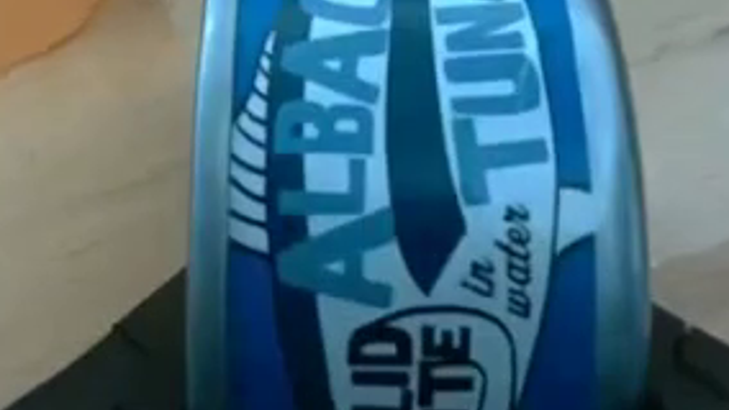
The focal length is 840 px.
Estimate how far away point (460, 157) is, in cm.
6.5
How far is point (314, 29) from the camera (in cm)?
7.0
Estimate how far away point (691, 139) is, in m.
0.143
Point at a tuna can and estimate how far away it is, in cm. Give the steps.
Location: (422, 308)
Endpoints: (193, 224), (643, 224)
Apparent size = 643 - 193 = 450 px
Physical size ≈ 3.5 cm
Distance from the camera = focal length · physical size / apparent size = 840 · 3.5 / 450 = 6.5 cm
